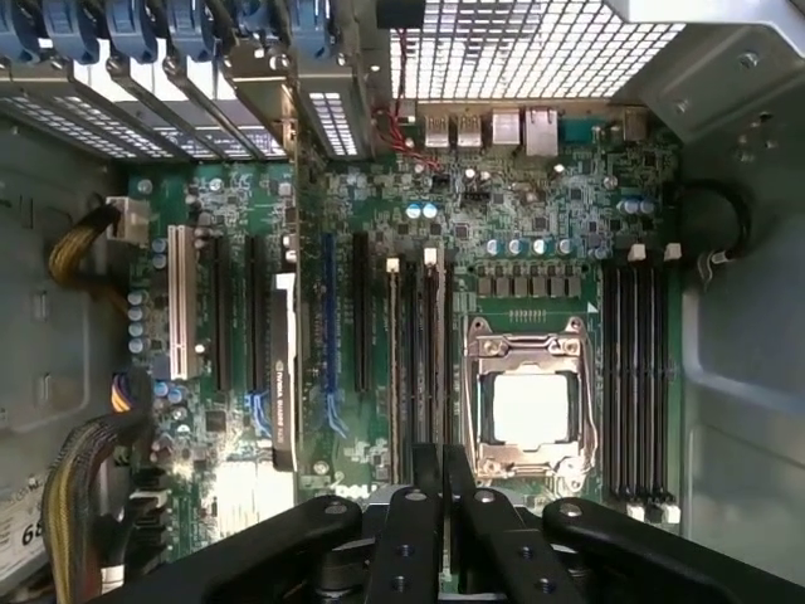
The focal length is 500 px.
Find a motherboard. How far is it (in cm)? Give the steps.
Pixel: (333, 317)
Opposite edges: (133, 362), (680, 308)
Size in the image = sqrt((680 - 133)^2 + (362 - 308)^2) = 550 px
Real size ≈ 32.1 cm
Distance = focal length * real size / size in the image = 500 * 32.1 / 550 = 29.2 cm
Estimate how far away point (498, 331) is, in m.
0.29
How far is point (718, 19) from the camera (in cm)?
15.2
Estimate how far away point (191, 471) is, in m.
0.29
